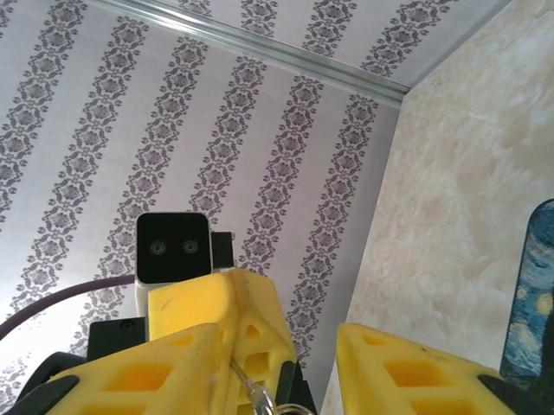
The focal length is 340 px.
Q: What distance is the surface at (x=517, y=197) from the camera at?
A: 0.323 m, roughly.
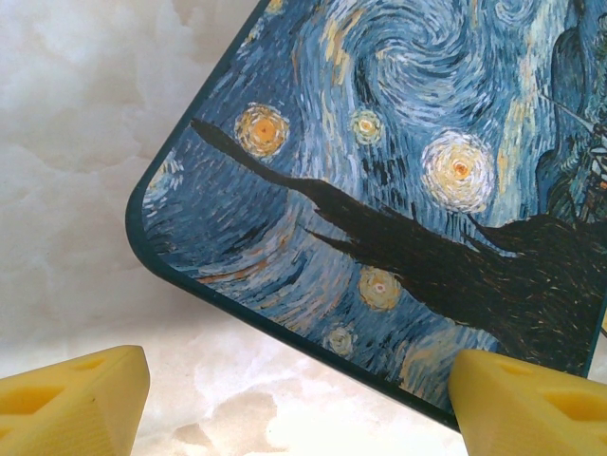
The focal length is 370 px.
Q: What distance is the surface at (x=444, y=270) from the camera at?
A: 0.094 m, roughly.
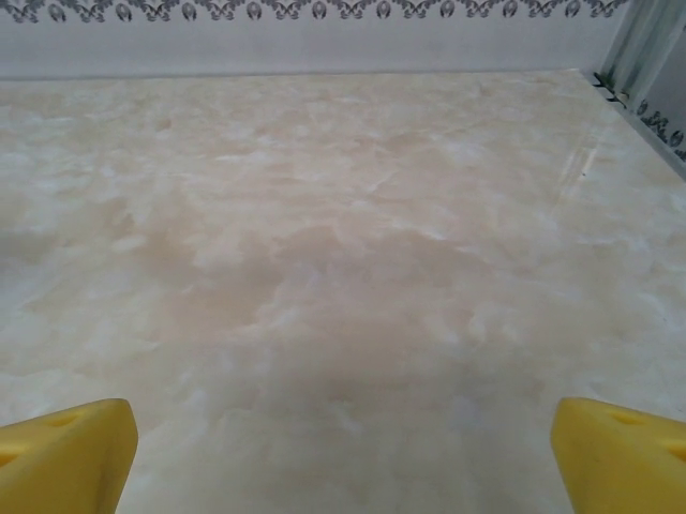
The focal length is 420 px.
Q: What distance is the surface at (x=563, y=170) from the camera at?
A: 0.291 m, roughly.
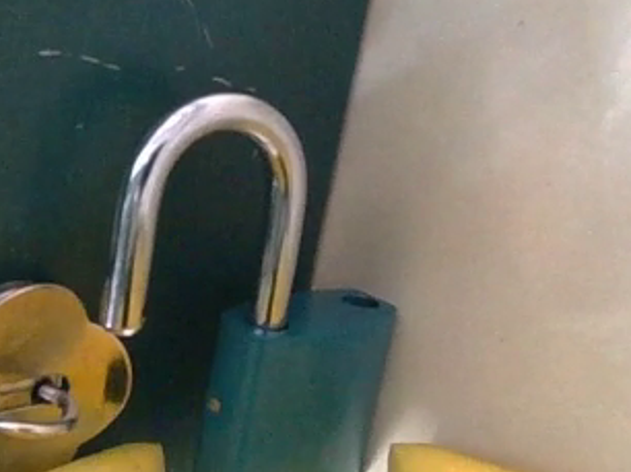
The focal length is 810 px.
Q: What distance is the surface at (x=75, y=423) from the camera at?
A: 0.080 m, roughly.
